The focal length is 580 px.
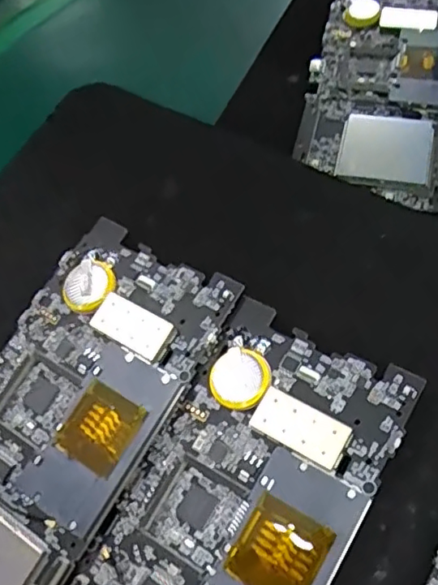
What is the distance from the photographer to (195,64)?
21.12 inches

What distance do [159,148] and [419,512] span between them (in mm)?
170

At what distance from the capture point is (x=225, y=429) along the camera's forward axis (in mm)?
185

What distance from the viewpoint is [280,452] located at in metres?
0.173

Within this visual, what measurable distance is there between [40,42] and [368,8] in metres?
0.198

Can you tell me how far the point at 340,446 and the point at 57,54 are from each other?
0.334 m

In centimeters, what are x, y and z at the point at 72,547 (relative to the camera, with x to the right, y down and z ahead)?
(-4.6, 8.1, 18.1)

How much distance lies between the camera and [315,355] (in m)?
0.186

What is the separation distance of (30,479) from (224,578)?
7.2 cm

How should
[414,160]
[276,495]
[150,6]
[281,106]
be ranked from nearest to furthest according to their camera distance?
[276,495], [414,160], [281,106], [150,6]

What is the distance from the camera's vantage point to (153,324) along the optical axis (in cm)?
20.1

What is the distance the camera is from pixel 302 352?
18.7 cm

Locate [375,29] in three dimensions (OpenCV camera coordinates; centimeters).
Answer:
(8.2, -13.6, 30.5)

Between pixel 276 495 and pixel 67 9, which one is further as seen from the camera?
pixel 67 9

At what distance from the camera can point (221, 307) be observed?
0.198 metres

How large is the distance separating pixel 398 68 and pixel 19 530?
26.1 cm

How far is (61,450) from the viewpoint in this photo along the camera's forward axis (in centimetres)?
19.1

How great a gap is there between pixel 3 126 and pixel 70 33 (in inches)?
2.88

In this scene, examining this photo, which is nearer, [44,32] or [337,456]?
[337,456]

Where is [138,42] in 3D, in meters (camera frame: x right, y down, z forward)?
(-0.060, -0.190, 0.461)

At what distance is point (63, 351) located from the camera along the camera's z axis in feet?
0.688

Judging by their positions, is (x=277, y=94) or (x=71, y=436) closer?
(x=71, y=436)

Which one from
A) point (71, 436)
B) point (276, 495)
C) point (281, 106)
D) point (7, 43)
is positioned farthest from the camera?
point (7, 43)
